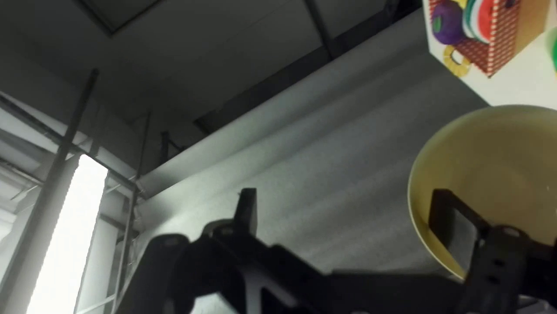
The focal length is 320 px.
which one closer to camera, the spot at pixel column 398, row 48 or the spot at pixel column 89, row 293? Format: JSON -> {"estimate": "spot at pixel column 398, row 48"}
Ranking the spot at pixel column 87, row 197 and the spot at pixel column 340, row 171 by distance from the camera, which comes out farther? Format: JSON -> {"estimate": "spot at pixel column 87, row 197"}
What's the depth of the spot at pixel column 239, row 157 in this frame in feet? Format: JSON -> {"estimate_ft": 5.2}
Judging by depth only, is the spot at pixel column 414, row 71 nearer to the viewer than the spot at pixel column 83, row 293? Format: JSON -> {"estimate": true}
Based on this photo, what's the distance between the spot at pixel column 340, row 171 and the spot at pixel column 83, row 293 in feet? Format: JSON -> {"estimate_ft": 4.8}
